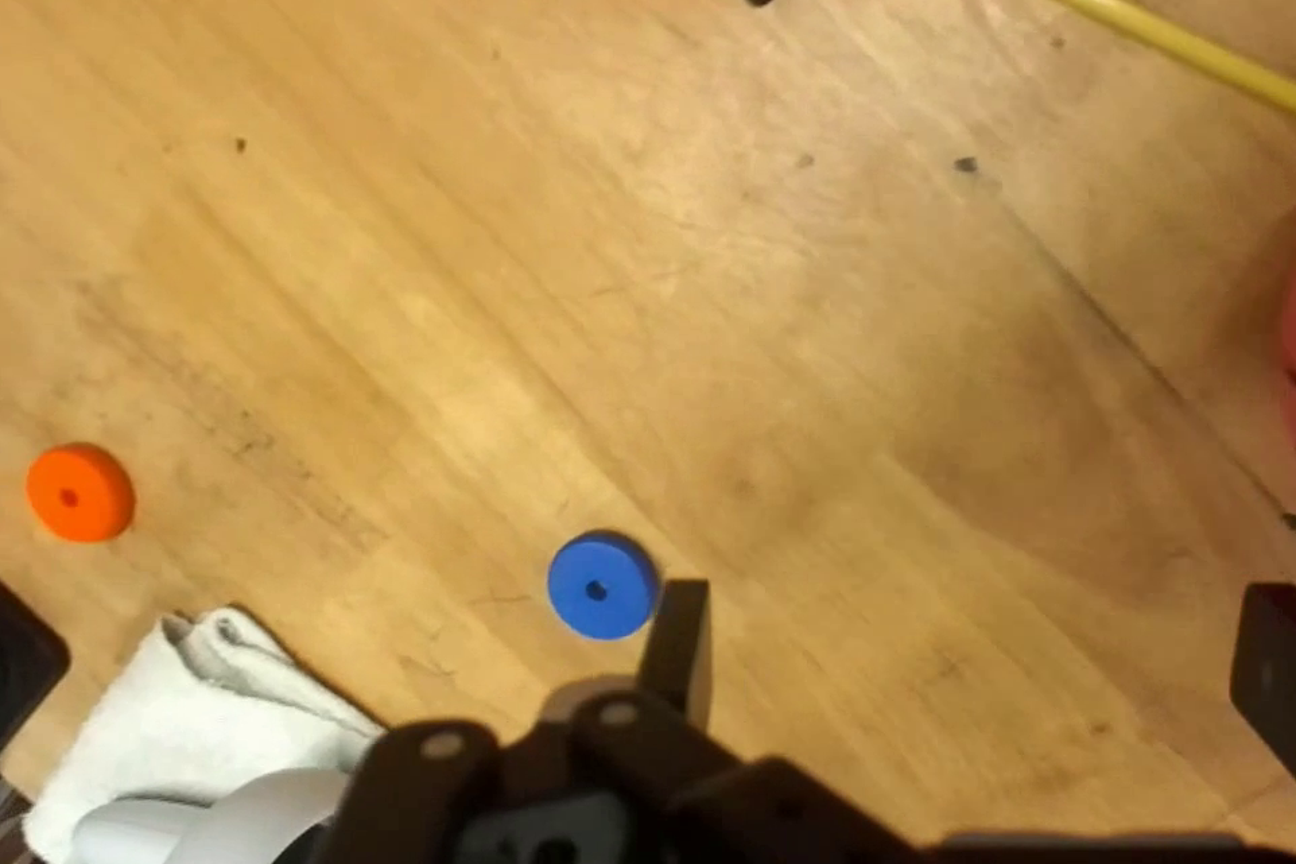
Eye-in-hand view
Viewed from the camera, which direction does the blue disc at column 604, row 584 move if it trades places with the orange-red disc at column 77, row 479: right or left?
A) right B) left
B) left
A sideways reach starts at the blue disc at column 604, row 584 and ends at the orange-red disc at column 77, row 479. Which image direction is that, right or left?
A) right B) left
B) left
